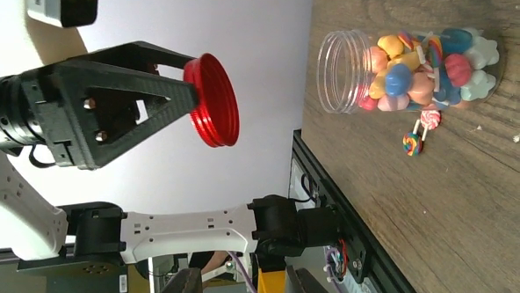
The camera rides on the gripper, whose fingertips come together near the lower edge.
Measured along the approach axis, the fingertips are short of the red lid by 14 centimeters.
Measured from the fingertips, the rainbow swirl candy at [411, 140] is 32 centimeters away.
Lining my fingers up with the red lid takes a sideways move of 2 centimeters to the left.
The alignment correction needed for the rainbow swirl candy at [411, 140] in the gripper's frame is 18 centimeters to the right and 6 centimeters down.
